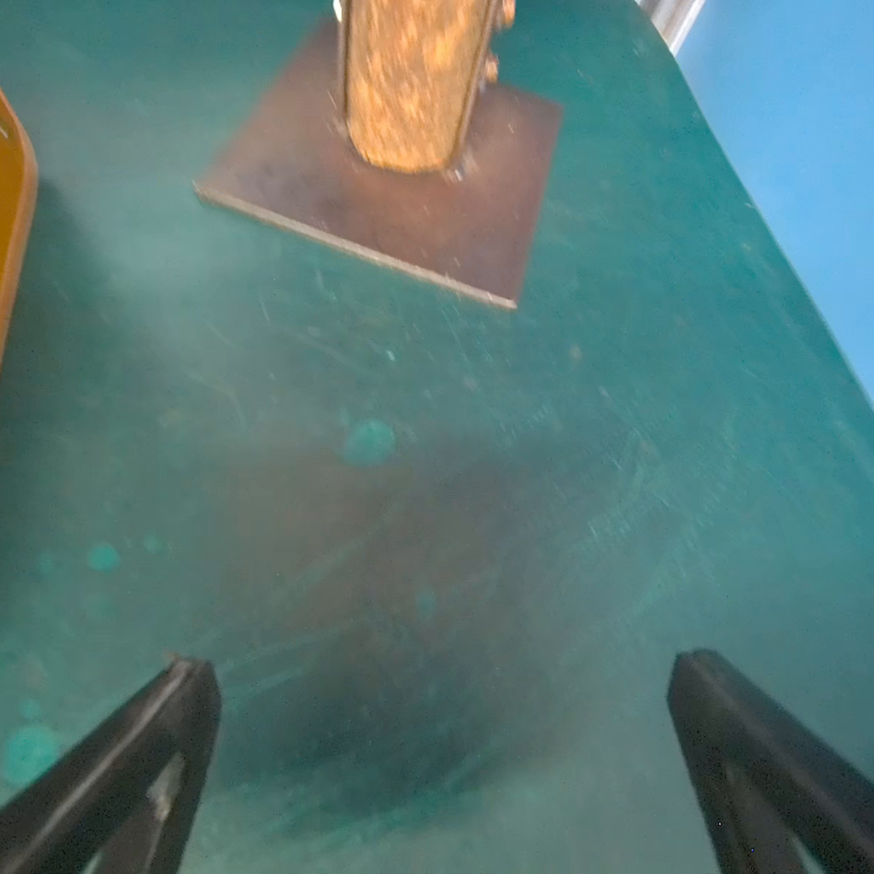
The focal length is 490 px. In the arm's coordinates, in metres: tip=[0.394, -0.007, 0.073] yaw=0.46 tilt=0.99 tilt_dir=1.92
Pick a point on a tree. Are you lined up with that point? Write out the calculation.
Tree: pixel (410, 83)
Going straight down, the gripper lands at: (401, 706)
Gap right in the picture: about -0.012 m
Gap up in the picture: about 0.220 m
Picture right, in the arm's axes = (cos(yaw), sin(yaw)) = (cos(0.46), sin(0.46)) = (0.896, 0.444)
Picture up, in the arm's axes = (-sin(yaw), cos(yaw)) = (-0.444, 0.896)
Move = gap right * picture right + gap up * picture up = -0.012 * (0.896, 0.444) + 0.220 * (-0.444, 0.896) = (-0.108, 0.192) m
Goal = tip + move = (0.394, -0.007) + (-0.108, 0.192) = (0.286, 0.185) m
Distance to move = sqrt((-0.108)^2 + 0.192^2) = 0.220 m
Lined up (within 0.02 m)? 0.220 >= 0.02, so no
